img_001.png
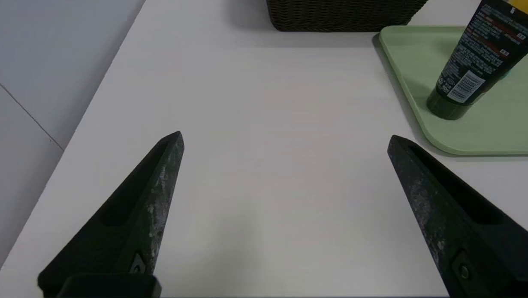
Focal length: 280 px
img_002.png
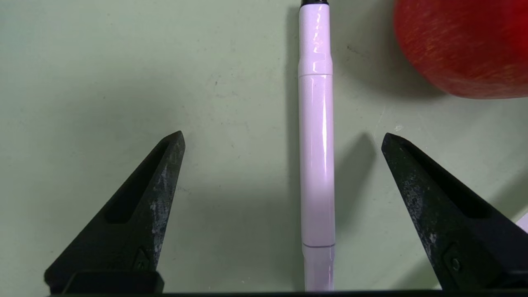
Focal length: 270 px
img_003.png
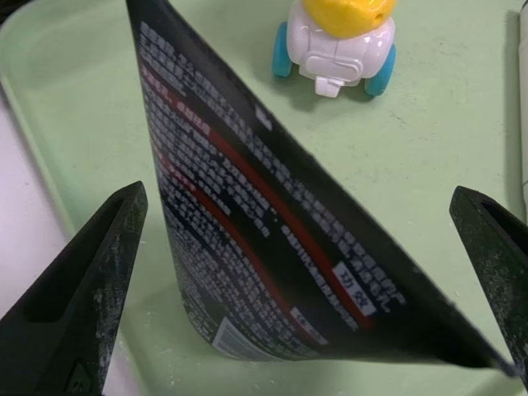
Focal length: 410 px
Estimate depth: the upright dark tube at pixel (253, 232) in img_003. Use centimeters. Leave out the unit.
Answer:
7.5
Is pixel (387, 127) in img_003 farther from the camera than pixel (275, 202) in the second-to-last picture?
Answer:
yes
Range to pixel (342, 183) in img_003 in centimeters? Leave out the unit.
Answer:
18.9
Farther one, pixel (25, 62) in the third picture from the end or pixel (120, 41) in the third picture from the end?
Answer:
pixel (120, 41) in the third picture from the end
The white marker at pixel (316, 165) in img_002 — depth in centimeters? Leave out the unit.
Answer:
12.1
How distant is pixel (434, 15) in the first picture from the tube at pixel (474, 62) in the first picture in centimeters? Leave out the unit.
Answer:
28.1
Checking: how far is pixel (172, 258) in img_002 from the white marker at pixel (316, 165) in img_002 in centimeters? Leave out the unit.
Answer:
9.1
